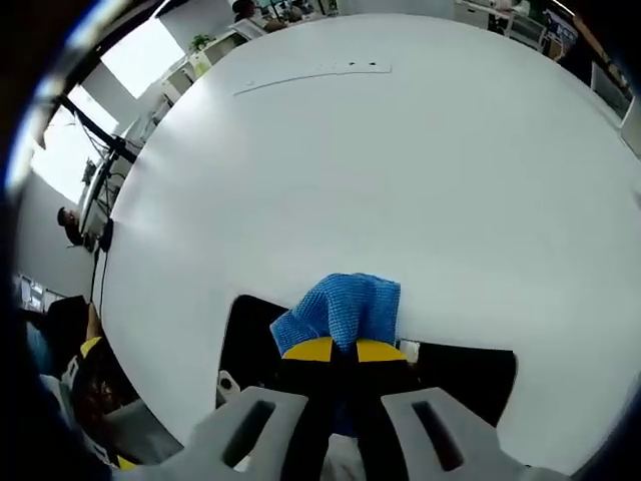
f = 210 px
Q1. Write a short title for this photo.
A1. Gripper at Work on a White Table

Q2. How far is the blue cleaning cloth @ [343, 309] to the surface at [428, 170]? (Unit: inches) Roughly is fine.
A2. 5

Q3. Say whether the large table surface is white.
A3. Yes, it is white.

Q4. Which is closer: the surface at [201, 363], the surface at [369, 285]?
A4. surface at [369, 285]

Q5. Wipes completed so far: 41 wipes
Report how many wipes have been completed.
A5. 41 wipes

Q6. Order the surface at [223, 375] and the blue cleaning cloth @ [343, 309] by distance to the camera: which is closest?
A6. blue cleaning cloth @ [343, 309]

Q7. What's the distance to the surface at [337, 179] from the camera position? (Unit: inches) Roughly is fine.
A7. 7

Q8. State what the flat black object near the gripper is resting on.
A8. On the white table.

